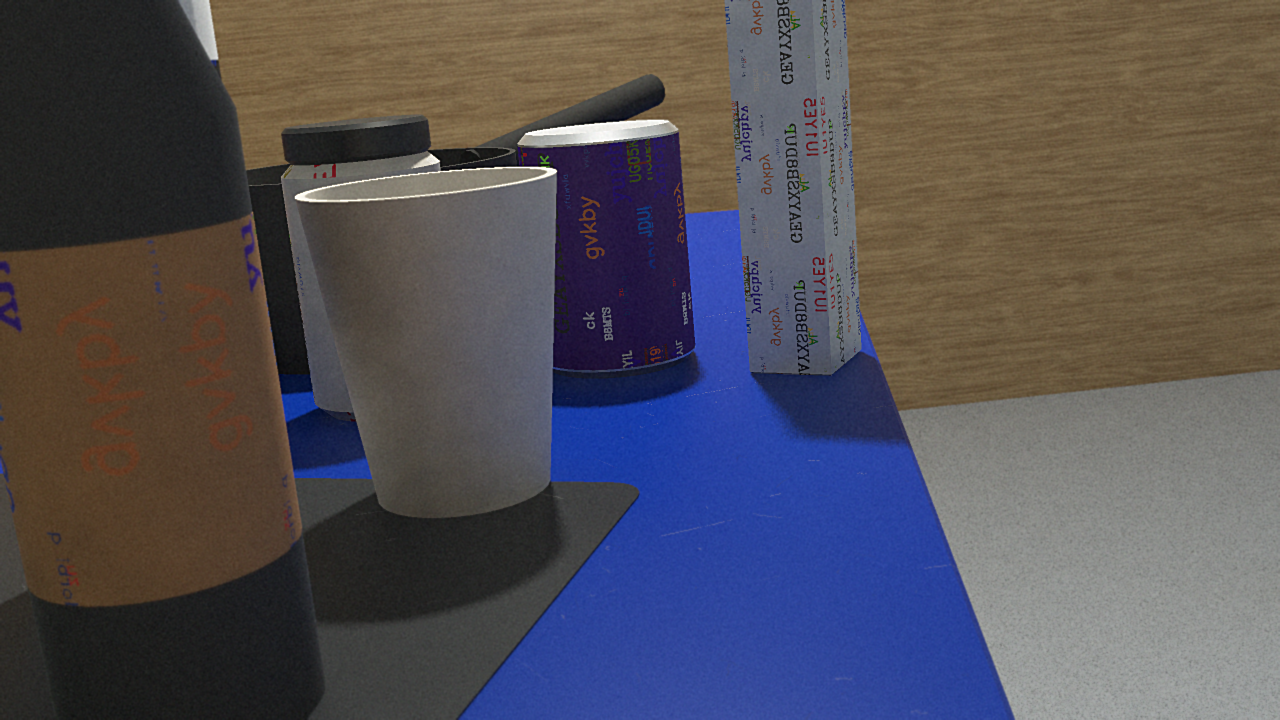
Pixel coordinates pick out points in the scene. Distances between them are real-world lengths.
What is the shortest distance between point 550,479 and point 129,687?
19.5 centimetres

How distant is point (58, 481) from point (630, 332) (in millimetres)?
337

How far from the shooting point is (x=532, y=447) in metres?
0.433

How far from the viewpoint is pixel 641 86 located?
860mm

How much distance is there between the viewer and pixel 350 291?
405 mm

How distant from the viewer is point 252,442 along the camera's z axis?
28.2cm

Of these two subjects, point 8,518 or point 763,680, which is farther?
point 8,518

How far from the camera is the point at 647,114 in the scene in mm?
3001

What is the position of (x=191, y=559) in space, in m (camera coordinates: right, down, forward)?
(-0.094, 0.042, 0.273)

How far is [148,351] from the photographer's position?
0.262 metres

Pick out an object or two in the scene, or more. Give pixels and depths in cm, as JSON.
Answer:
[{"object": "can", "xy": [617, 247], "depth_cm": 57.2}]

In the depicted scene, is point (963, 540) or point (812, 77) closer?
point (812, 77)

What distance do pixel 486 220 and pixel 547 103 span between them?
2640 mm

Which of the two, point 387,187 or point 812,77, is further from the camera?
point 812,77

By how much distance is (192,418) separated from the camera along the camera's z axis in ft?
0.884

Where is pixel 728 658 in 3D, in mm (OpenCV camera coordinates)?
(21, 72, 313)

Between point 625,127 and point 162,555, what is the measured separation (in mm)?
350

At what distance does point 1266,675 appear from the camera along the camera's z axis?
1.822 m
